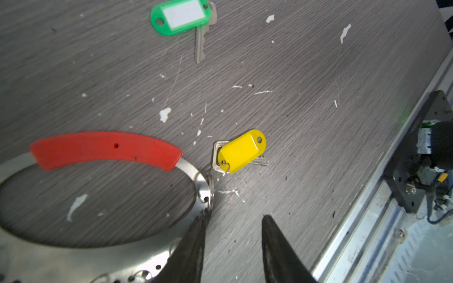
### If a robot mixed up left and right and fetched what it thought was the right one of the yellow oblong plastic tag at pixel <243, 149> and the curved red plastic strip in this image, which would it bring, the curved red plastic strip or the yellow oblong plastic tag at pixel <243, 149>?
The curved red plastic strip

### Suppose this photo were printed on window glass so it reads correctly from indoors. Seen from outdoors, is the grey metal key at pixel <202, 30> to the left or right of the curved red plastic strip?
Left

